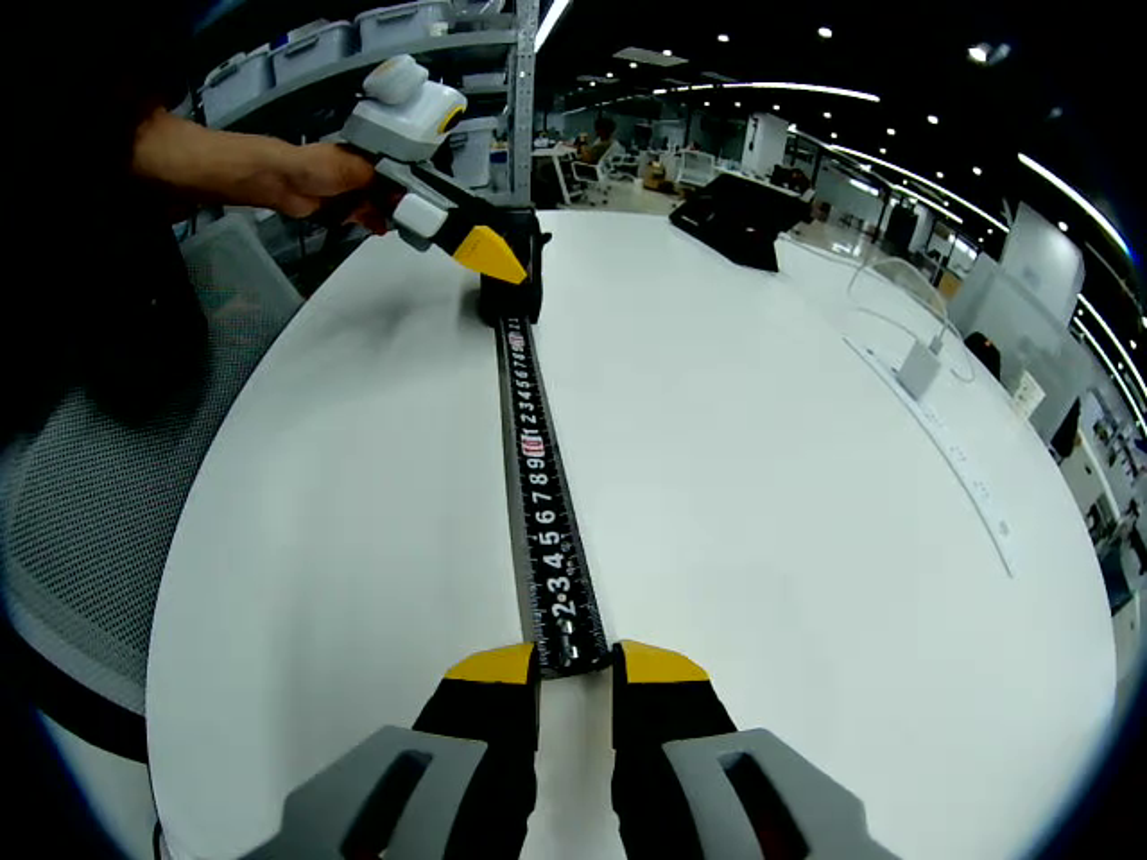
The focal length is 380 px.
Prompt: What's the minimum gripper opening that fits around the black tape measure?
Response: Just about 2.5 centimetres.

